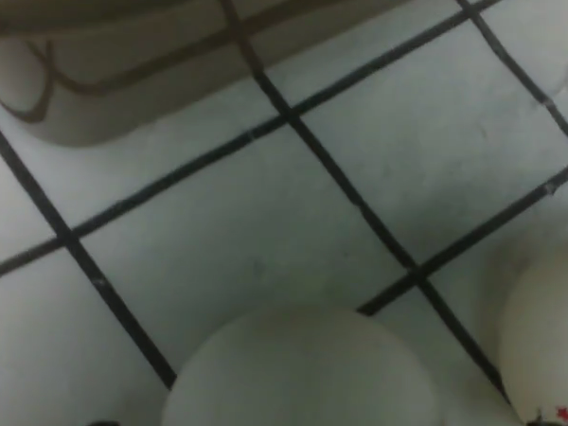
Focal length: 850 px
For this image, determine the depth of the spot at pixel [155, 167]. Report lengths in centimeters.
15.8 cm.
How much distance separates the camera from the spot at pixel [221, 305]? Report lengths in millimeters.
148 mm.
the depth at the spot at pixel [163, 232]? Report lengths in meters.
0.153 m.
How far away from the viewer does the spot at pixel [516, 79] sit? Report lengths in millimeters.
181 mm.
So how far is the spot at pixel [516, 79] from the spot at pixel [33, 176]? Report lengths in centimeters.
10.0 cm.
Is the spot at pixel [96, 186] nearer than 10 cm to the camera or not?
Nope.
